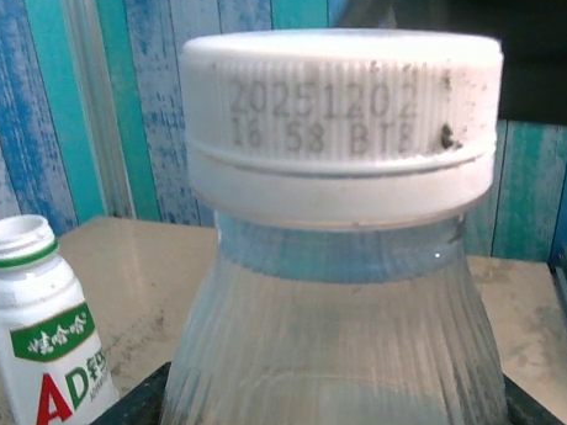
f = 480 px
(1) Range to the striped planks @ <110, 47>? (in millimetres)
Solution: 793 mm.
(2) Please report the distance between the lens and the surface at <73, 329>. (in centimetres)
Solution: 30.2 cm.
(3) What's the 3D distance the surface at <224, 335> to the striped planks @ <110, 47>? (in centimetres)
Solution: 82.6 cm.
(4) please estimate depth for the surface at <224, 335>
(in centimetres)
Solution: 6.4 cm.
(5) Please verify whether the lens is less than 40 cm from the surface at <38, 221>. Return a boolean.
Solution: True
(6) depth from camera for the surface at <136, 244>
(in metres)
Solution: 0.727 m.
